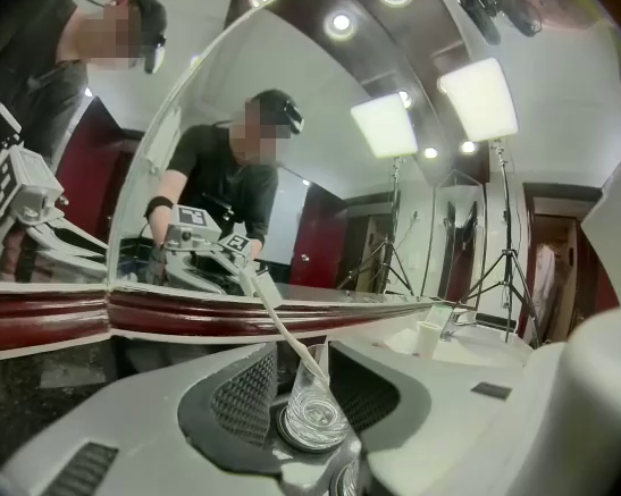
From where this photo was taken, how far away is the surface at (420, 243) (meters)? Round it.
It's roughly 1.50 meters from the lens.
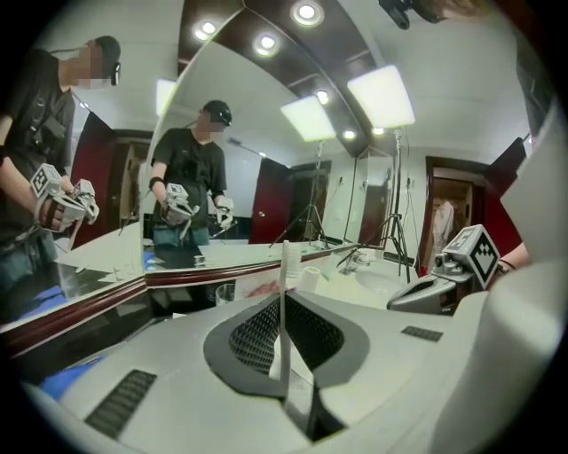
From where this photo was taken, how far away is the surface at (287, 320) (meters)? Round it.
It's roughly 0.09 meters from the lens.
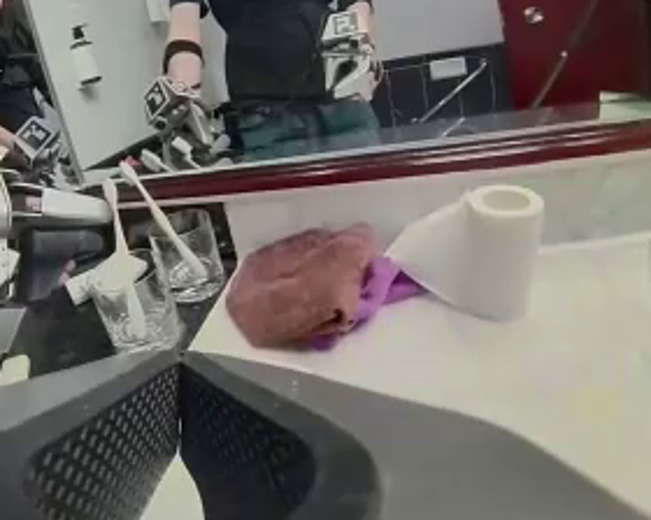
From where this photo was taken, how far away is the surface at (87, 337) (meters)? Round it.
It's roughly 0.35 meters from the lens.
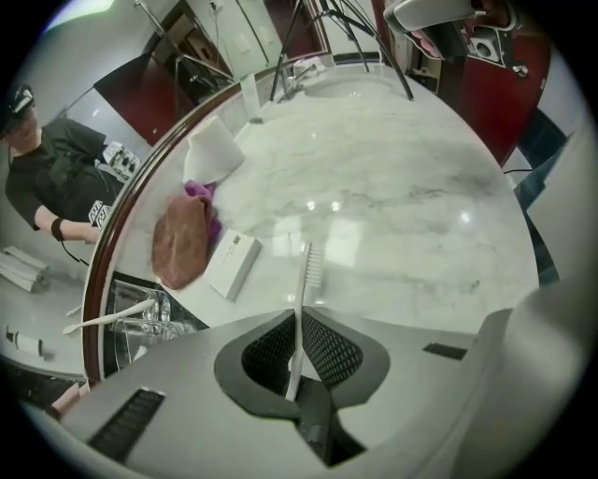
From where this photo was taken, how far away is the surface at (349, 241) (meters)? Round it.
It's roughly 0.13 meters from the lens.
